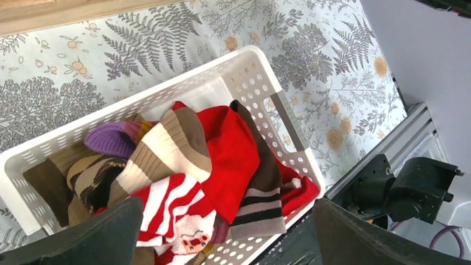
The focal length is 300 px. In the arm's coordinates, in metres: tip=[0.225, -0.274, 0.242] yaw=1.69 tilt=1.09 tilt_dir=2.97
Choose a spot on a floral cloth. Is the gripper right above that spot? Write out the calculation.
Floral cloth: at (19, 83)
Spot straight below the gripper: (157, 204)
Offset right in the image ≈ -0.119 m
Offset up in the image ≈ 0.122 m
Image right, in the arm's axes = (cos(yaw), sin(yaw)) = (cos(1.69), sin(1.69)) = (-0.119, 0.993)
Image up, in the arm's axes = (-sin(yaw), cos(yaw)) = (-0.993, -0.119)
Move = offset right × image right + offset up × image up = -0.119 × (-0.119, 0.993) + 0.122 × (-0.993, -0.119) = (-0.107, -0.133) m
Goal = tip + move = (0.225, -0.274) + (-0.107, -0.133) = (0.118, -0.407) m
Length of the move = √((-0.107)² + (-0.133)²) = 0.171 m
Lined up (within 0.02 m)? 0.171 ≥ 0.02, so no
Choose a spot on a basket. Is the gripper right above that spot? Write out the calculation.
Basket: at (238, 77)
Spot straight below the gripper: (157, 204)
Offset right in the image ≈ 0.119 m
Offset up in the image ≈ 0.167 m
Image right, in the arm's axes = (cos(yaw), sin(yaw)) = (cos(1.69), sin(1.69)) = (-0.119, 0.993)
Image up, in the arm's axes = (-sin(yaw), cos(yaw)) = (-0.993, -0.119)
Move = offset right × image right + offset up × image up = 0.119 × (-0.119, 0.993) + 0.167 × (-0.993, -0.119) = (-0.180, 0.098) m
Goal = tip + move = (0.225, -0.274) + (-0.180, 0.098) = (0.045, -0.176) m
Length of the move = √((-0.180)² + 0.098²) = 0.205 m
Lined up (within 0.02 m)? 0.205 ≥ 0.02, so no
